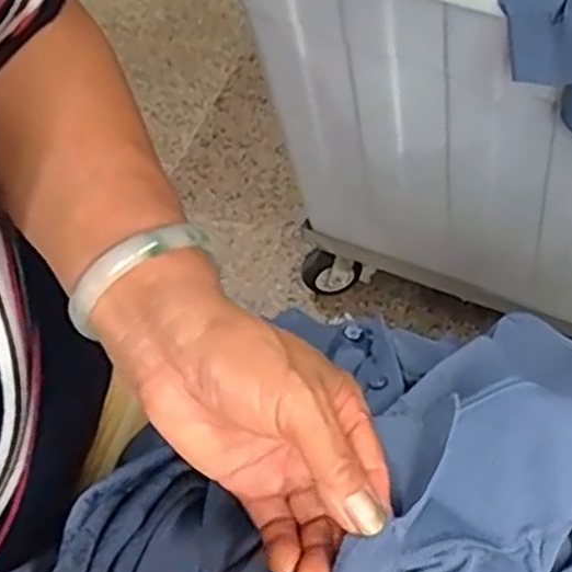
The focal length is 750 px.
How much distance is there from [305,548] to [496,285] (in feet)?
3.031

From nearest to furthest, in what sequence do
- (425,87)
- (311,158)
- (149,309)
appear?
(149,309) → (425,87) → (311,158)

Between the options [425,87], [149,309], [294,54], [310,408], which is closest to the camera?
[310,408]

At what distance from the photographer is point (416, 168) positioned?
106.1 cm

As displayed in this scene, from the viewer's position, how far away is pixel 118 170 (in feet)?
1.174

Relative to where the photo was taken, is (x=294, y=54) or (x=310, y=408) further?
(x=294, y=54)

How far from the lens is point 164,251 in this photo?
1.100 ft

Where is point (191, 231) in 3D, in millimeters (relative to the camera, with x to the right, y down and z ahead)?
(-39, -23, 343)

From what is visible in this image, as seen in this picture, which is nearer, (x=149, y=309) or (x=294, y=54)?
(x=149, y=309)

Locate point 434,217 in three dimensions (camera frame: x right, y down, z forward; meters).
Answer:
(0.229, -0.106, 1.137)

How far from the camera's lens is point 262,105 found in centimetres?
188.3

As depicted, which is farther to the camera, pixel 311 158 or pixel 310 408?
pixel 311 158

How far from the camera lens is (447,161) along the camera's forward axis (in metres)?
1.019

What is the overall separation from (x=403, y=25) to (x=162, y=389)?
69.3 centimetres

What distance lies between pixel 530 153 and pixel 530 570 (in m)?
0.671

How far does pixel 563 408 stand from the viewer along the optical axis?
1.256 feet

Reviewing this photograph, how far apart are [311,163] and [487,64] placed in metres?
0.445

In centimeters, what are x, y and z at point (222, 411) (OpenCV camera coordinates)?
(-2.4, 5.1, 31.2)

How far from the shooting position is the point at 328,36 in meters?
0.985

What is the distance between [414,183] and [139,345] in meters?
0.823

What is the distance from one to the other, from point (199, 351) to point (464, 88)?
0.699 metres

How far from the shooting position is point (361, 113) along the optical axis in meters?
1.053

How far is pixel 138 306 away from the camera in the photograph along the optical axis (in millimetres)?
332
